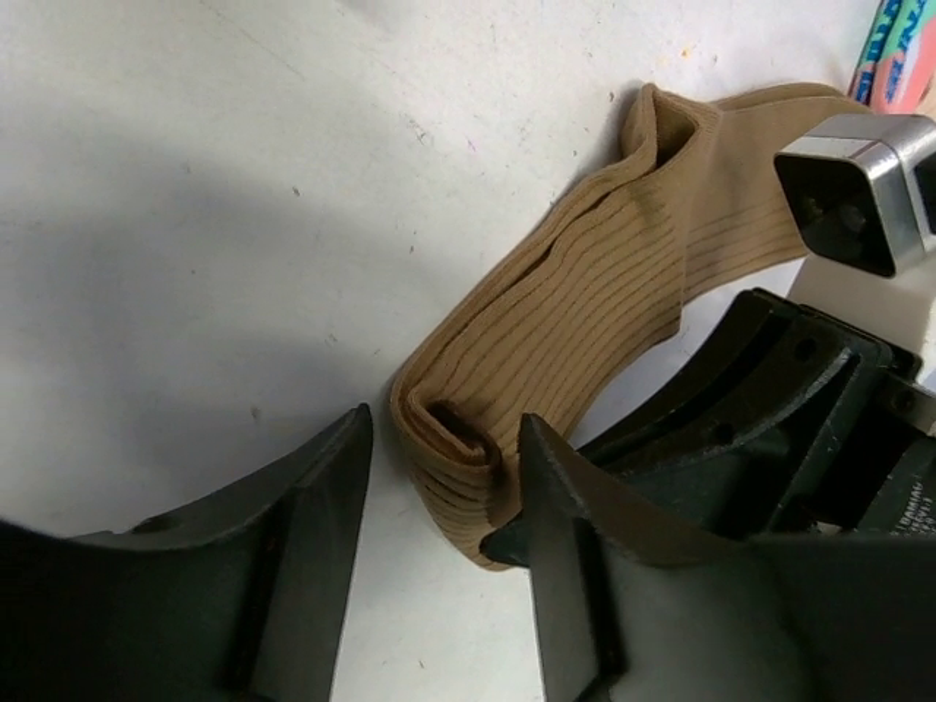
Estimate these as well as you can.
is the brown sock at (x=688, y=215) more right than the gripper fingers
yes
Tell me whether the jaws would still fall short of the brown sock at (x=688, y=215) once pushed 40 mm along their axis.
yes
